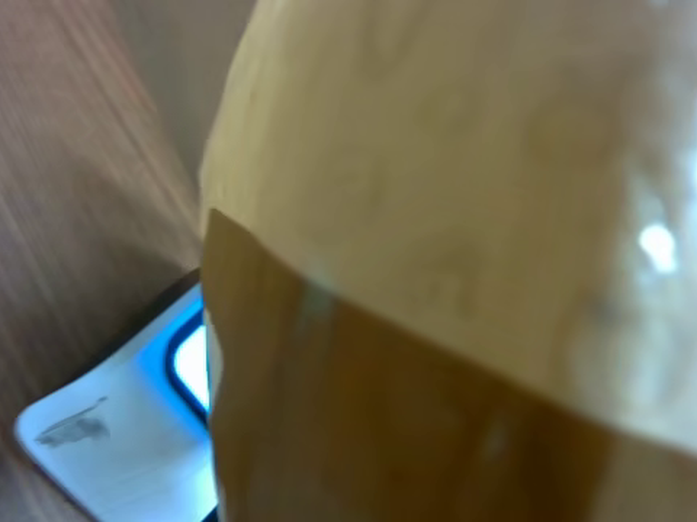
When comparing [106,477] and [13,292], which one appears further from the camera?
[13,292]

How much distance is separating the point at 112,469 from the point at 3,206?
130 millimetres

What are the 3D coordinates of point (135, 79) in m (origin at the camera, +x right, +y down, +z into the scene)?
(-0.138, -0.118, 0.300)

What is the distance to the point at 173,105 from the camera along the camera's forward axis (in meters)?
0.317

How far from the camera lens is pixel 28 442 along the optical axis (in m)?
0.164

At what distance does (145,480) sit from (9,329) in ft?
0.297

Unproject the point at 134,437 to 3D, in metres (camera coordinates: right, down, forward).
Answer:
(-0.077, 0.063, 0.166)

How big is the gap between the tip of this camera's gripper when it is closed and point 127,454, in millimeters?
111

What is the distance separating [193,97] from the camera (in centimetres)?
31.4

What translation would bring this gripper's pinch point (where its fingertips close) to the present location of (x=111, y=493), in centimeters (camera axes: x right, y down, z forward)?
(-8.4, 5.1, 7.4)

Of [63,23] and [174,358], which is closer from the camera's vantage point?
[174,358]

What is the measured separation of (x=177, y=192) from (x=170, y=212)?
1.7 centimetres

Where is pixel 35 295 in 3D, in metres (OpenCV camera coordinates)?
(-0.141, 0.015, 0.208)

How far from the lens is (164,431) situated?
0.167 metres

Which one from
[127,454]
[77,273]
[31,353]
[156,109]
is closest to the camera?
[127,454]

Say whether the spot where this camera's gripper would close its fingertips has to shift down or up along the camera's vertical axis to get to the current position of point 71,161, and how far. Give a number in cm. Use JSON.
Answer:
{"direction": "up", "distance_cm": 8.7}

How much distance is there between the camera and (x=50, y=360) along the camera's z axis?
20.4cm

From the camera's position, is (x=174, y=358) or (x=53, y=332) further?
(x=53, y=332)

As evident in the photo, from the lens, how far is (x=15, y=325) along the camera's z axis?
19.7 centimetres

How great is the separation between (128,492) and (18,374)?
7.3 centimetres

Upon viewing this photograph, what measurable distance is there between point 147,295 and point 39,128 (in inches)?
3.98

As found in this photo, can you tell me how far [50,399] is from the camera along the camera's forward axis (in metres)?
0.159

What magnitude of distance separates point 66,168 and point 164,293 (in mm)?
83

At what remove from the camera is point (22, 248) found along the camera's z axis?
210mm

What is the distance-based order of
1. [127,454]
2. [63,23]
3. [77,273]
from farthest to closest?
1. [63,23]
2. [77,273]
3. [127,454]

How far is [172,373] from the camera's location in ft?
0.559
